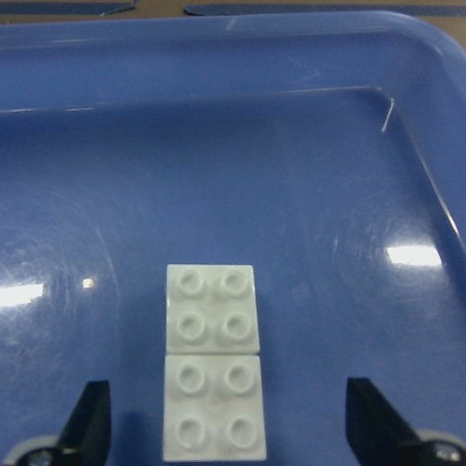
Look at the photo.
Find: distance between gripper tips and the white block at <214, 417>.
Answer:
Around 0.7 in.
